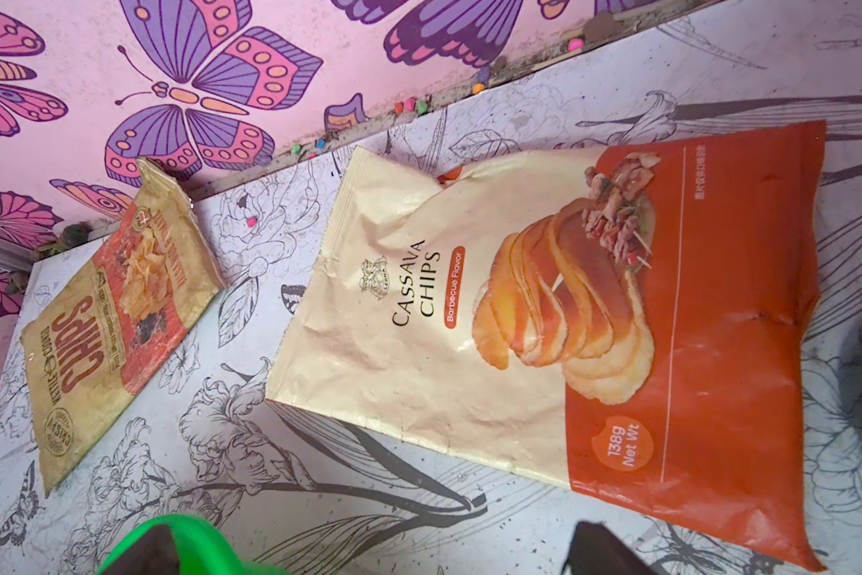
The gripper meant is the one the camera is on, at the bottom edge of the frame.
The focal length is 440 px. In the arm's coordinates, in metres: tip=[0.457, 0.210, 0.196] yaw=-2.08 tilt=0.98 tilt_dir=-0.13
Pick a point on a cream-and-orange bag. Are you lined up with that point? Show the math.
Cream-and-orange bag: pixel (555, 311)
Spot straight below the gripper: (538, 529)
Error right in the picture ≈ 0.028 m
Error up in the picture ≈ 0.106 m
Picture right, in the arm's axes = (cos(yaw), sin(yaw)) = (cos(-2.08), sin(-2.08)) = (-0.487, -0.873)
Picture up, in the arm's axes = (-sin(yaw), cos(yaw)) = (0.873, -0.487)
Move = error right · picture right + error up · picture up = 0.028 · (-0.487, -0.873) + 0.106 · (0.873, -0.487) = (0.079, -0.076) m
Target = tip + move = (0.457, 0.210) + (0.079, -0.076) = (0.536, 0.134) m
Distance to move = √(0.079² + (-0.076)²) = 0.110 m
Lined up (within 0.02 m)? 0.110 ≥ 0.02, so no
